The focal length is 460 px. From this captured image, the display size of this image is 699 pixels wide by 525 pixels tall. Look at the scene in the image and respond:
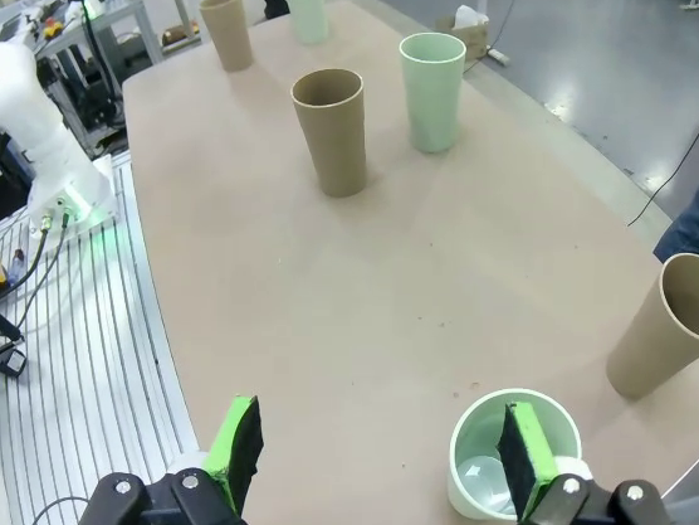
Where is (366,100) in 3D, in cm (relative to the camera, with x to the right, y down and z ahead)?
(2.9, -27.0, 73.5)

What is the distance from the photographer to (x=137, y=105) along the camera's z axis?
39.13 inches

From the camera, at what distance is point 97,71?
171.1cm

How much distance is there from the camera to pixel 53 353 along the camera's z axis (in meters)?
0.72

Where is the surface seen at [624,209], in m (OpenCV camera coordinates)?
(1.001, -0.194, 1.466)

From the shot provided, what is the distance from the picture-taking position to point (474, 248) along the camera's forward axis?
521 millimetres

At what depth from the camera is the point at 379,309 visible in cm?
51.1

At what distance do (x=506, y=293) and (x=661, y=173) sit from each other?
1537 mm

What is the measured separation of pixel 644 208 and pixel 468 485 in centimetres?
150.8

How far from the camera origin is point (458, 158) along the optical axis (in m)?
0.61

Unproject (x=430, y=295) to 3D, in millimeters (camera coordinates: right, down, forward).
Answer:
(90, 36, 504)

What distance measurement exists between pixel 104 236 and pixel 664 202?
180.3 cm

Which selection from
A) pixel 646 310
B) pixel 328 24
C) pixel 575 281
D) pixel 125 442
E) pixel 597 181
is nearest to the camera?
pixel 646 310

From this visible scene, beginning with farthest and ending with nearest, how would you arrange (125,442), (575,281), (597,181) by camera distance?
1. (597,181)
2. (125,442)
3. (575,281)

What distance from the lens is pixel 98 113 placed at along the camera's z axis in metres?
1.71

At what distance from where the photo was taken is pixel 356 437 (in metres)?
0.43

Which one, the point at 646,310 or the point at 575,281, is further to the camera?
the point at 575,281

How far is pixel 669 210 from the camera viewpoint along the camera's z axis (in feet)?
4.64

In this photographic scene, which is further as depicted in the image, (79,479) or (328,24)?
(328,24)

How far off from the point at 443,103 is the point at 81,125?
1751 mm

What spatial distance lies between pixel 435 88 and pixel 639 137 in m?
1.58

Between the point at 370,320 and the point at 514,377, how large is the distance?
0.17 m

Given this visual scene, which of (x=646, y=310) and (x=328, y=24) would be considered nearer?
(x=646, y=310)
